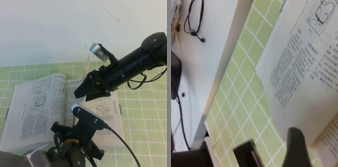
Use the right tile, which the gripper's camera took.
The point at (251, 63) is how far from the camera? Somewhere near 43.1 centimetres.
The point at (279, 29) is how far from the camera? Somewhere near 37.5 centimetres.
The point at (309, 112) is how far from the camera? Somewhere near 26.2 centimetres.
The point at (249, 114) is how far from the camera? Somewhere near 41.0 centimetres.
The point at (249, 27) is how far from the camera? Somewhere near 45.2 centimetres.
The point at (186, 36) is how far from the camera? Somewhere near 71.8 centimetres.
